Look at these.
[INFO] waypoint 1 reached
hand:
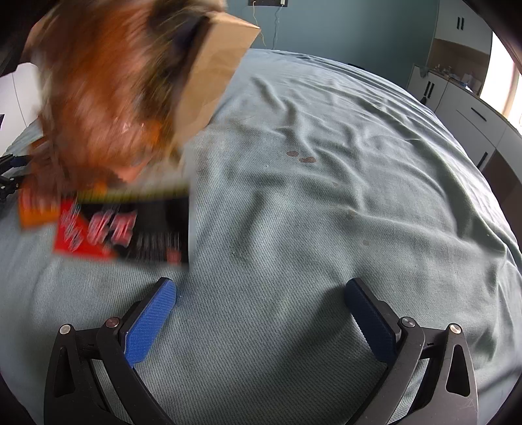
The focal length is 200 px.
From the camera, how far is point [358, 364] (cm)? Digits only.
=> 8
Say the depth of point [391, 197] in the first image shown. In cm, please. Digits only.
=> 15
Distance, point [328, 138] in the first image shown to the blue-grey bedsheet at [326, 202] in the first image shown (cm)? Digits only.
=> 10
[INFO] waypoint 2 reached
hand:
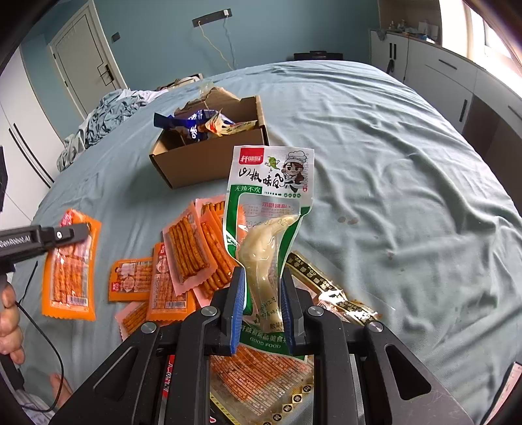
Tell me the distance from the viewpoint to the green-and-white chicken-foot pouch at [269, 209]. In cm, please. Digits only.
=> 13
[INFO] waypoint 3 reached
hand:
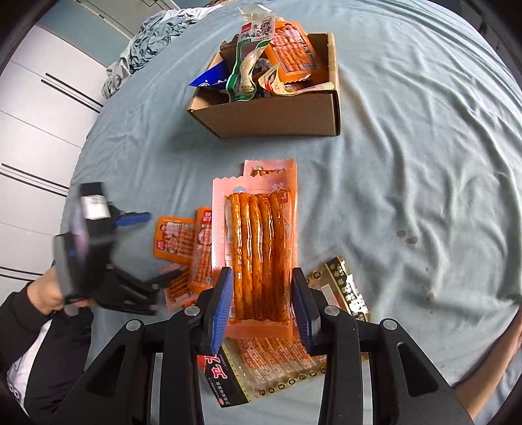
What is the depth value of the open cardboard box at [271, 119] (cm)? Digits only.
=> 21
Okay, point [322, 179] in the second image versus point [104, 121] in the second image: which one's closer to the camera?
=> point [322, 179] in the second image
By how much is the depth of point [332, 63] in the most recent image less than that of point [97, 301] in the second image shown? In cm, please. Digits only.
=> 7
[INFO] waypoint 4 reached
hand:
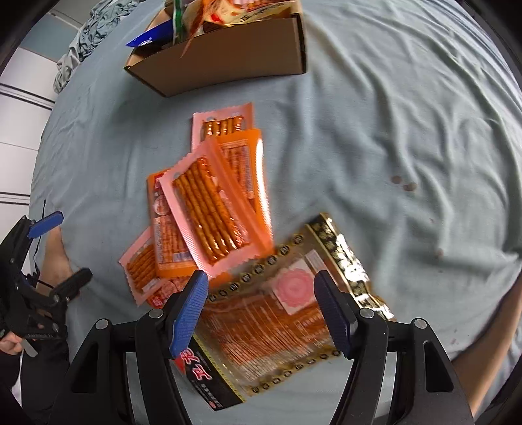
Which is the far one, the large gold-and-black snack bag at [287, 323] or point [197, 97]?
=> point [197, 97]
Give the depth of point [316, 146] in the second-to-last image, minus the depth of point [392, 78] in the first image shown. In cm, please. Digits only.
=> -96
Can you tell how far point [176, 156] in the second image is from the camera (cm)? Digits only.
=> 26
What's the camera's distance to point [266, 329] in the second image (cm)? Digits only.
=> 10
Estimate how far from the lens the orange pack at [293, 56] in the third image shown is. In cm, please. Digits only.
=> 18
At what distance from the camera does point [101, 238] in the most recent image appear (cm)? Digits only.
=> 22
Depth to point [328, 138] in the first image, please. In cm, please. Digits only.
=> 20
